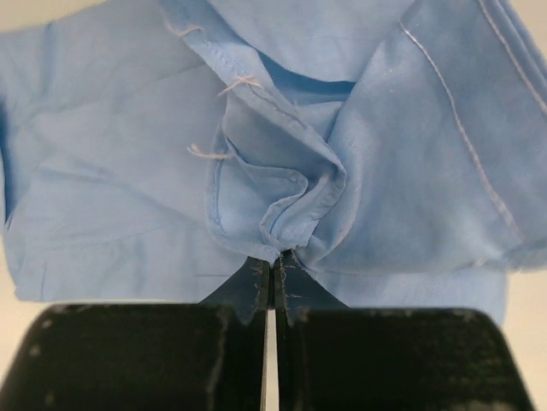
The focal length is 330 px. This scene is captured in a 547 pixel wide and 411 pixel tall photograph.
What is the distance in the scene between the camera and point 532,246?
0.198 meters

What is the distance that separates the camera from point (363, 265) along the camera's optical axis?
0.211 m

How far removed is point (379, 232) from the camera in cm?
20.8

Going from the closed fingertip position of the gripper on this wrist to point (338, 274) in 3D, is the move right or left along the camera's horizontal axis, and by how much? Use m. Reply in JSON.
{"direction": "right", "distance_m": 0.045}

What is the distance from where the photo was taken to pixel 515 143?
0.191 m

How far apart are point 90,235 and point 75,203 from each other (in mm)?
30

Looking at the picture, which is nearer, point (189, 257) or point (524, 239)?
point (524, 239)

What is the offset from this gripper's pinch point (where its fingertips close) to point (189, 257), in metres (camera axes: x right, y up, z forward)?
(-0.067, -0.026, 0.117)

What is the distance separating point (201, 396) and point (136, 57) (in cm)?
28.5

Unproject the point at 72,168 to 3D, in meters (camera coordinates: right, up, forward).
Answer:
(-0.169, 0.029, 0.278)

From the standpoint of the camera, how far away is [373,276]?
0.221m

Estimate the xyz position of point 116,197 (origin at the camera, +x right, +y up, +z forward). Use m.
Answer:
(-0.132, 0.005, 0.278)

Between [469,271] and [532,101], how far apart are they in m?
0.106

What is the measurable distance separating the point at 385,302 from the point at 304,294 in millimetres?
156

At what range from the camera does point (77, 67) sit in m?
0.278

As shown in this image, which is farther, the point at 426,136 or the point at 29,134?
the point at 29,134

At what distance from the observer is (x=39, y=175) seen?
287mm

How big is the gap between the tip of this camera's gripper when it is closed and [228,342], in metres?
0.110

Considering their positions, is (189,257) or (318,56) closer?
(318,56)

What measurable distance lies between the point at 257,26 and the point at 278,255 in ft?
0.546

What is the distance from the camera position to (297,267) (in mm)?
107

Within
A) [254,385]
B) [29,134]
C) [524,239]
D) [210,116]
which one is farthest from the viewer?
[29,134]

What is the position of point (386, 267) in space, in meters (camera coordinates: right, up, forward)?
(0.071, -0.041, 0.209)

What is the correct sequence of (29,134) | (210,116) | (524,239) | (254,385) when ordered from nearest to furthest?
(254,385), (524,239), (210,116), (29,134)

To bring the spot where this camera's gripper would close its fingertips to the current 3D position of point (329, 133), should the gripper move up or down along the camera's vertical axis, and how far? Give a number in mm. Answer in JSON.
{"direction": "up", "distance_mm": 62}

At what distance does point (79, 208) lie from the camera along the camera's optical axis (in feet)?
0.930

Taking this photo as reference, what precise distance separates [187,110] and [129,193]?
0.085 metres
